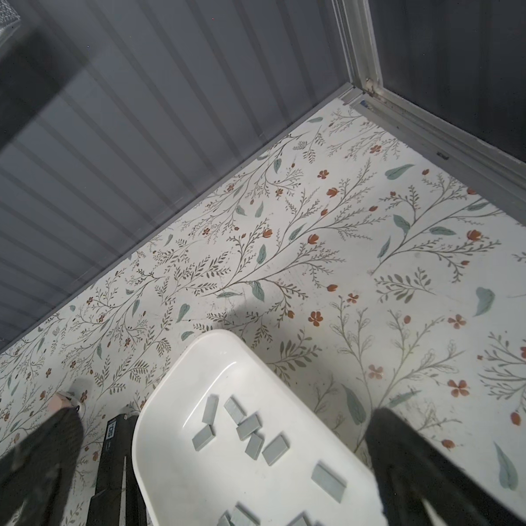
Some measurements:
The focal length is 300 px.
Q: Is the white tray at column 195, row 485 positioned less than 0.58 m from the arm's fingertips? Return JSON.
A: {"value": true}
